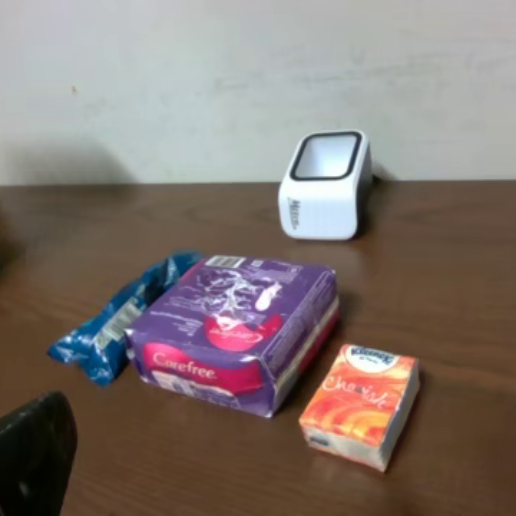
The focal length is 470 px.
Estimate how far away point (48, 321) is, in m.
0.469
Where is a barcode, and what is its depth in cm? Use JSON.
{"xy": [232, 263], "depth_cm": 38.9}
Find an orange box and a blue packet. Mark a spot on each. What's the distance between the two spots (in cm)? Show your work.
Orange box: pixel (353, 417), depth ≈ 27.0 cm
Blue packet: pixel (92, 346), depth ≈ 36.7 cm
Gap across the image ≈ 19.6 cm
Depth gap = 36.7 − 27.0 = 9.7 cm
Straight-line distance = √(gap across the image² + depth gap²) = √(19.6² + 9.7²) = 21.9 cm
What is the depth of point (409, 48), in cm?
53.4
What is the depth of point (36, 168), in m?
0.895
